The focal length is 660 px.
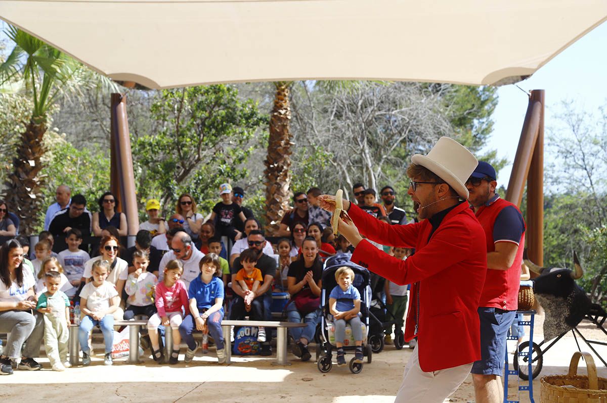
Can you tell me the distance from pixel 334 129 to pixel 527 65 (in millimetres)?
15883

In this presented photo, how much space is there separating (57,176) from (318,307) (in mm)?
12245

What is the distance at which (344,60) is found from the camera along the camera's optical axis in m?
6.67

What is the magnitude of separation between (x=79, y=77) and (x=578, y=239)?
579 inches

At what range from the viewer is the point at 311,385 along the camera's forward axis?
592 centimetres

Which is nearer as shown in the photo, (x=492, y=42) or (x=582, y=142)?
(x=492, y=42)

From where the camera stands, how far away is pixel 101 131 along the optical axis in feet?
79.4

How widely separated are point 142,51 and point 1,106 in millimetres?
11854

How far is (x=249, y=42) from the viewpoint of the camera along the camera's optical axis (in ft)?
20.7

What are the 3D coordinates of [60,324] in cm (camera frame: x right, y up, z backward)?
(-249, -127, -677)

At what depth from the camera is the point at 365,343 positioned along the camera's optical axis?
6.77 metres

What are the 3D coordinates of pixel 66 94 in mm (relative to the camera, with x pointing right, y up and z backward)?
(-5298, 2403, -14766)

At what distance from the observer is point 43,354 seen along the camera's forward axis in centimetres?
739

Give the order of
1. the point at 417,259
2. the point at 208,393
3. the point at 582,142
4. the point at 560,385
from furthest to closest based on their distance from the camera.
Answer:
the point at 582,142
the point at 208,393
the point at 560,385
the point at 417,259

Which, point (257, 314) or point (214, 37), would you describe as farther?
point (257, 314)

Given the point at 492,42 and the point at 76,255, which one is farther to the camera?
the point at 76,255

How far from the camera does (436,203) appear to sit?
2.93m

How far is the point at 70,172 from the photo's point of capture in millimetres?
17656

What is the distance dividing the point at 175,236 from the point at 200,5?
2999mm

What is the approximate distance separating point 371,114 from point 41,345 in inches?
608

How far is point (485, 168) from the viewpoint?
3721mm

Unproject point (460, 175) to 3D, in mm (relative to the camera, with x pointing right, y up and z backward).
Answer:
(699, 116, -2951)

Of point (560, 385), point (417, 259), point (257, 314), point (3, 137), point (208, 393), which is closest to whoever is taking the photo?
point (417, 259)
